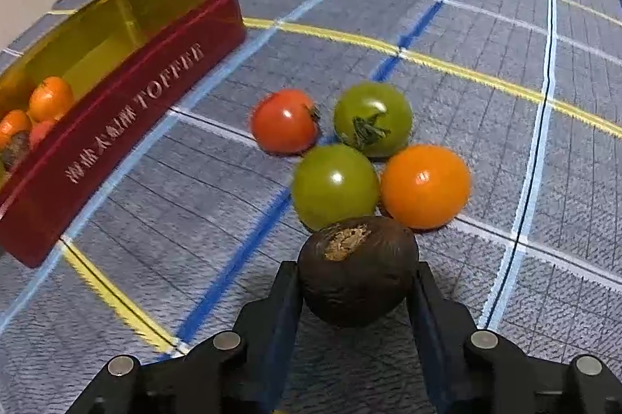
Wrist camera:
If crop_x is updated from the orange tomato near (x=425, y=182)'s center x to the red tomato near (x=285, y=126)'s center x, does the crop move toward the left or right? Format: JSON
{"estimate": "left"}
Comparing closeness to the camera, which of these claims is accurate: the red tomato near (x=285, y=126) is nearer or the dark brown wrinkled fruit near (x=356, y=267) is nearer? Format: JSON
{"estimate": "the dark brown wrinkled fruit is nearer"}
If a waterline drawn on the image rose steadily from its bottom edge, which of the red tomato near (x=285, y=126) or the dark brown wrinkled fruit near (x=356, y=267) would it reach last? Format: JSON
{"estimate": "the red tomato"}
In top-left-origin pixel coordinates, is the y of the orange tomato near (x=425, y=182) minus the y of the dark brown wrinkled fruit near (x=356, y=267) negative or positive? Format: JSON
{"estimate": "negative"}
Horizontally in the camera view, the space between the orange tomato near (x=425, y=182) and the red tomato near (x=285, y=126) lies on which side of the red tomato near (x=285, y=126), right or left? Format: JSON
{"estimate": "right"}
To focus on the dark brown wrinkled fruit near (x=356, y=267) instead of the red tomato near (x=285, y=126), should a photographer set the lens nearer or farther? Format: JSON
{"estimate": "nearer"}
